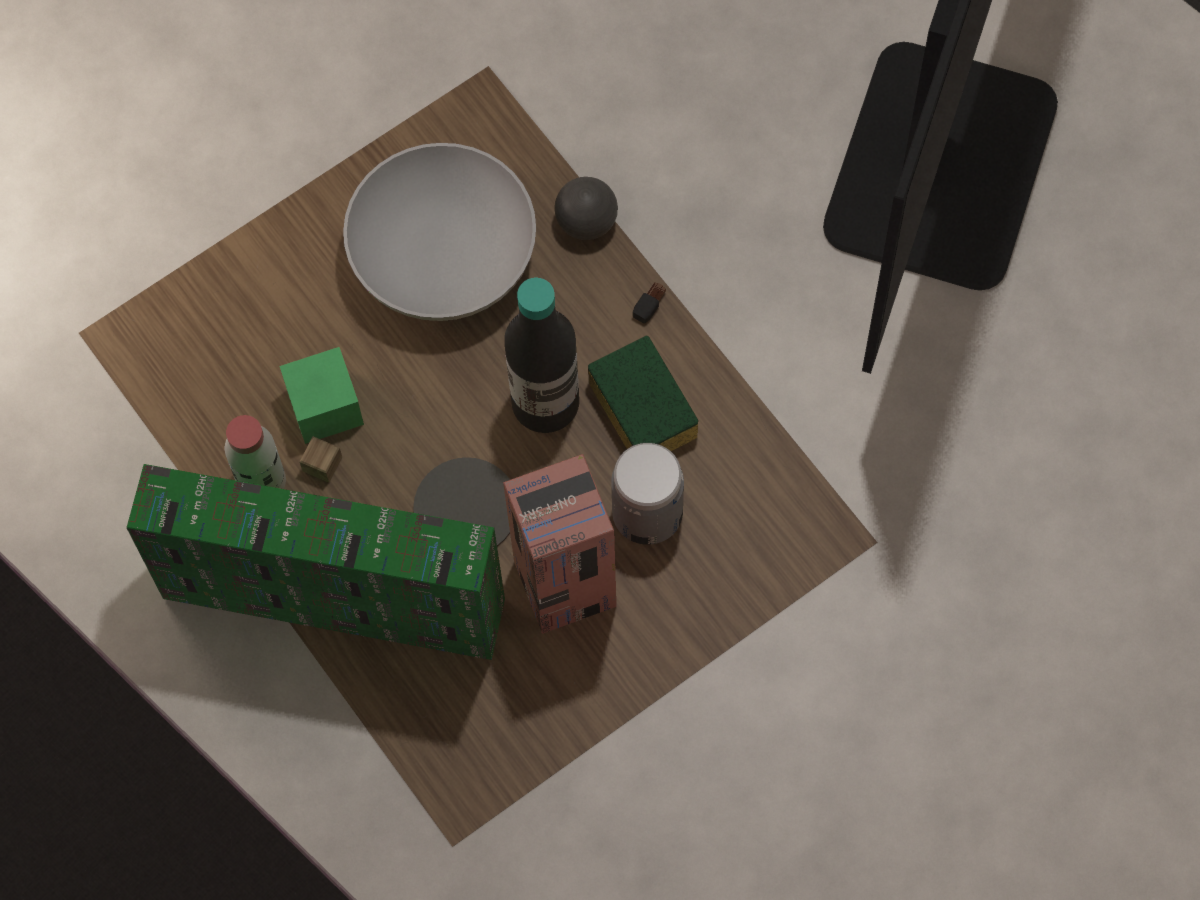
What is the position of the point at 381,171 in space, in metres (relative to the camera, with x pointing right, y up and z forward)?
(-0.195, 0.248, 2.539)

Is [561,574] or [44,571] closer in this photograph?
[561,574]

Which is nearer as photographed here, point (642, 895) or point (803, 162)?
point (642, 895)

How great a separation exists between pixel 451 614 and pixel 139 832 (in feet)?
3.655

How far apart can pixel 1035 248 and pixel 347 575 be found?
28.09 inches

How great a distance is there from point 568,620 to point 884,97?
1.891 ft

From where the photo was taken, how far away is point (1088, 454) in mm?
2487

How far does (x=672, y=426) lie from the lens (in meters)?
2.459

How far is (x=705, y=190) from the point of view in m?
2.584

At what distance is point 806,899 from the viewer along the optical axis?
235.1cm

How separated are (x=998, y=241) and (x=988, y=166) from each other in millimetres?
75

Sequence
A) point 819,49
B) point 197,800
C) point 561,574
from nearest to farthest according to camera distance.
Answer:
point 561,574
point 819,49
point 197,800

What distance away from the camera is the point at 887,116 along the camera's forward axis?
102.22 inches

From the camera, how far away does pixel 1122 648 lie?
2.423 m

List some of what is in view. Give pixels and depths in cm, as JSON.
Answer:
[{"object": "bottle", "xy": [253, 453], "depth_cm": 239.0}, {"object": "plug", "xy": [648, 303], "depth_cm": 252.7}]

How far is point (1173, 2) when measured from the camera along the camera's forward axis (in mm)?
2645

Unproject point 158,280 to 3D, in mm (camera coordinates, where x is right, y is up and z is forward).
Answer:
(-397, 152, 2560)

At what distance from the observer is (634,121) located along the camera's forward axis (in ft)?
8.562
